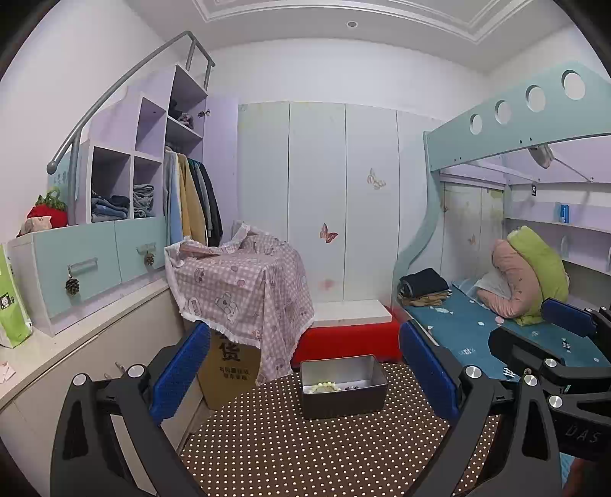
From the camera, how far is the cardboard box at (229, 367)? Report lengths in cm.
101.0
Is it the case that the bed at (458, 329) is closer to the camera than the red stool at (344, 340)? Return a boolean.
True
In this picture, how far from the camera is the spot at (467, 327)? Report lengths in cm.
107.7
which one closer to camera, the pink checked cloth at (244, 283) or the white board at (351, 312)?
pink checked cloth
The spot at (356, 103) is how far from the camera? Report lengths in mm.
1479
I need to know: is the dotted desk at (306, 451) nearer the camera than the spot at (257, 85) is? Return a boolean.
True
